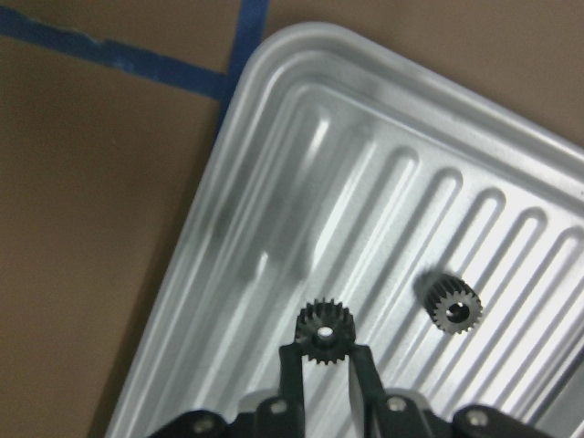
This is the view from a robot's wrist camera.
From this vantage point, how far off is the point at column 246, row 375 (m)? Number only.

0.197

Which sits further from the lens, the point at column 419, row 353 or the point at column 535, row 135?

point at column 419, row 353

Work out how far the point at column 330, row 140 is from the camera's viewpoint. I need it in m. Number only.

0.166

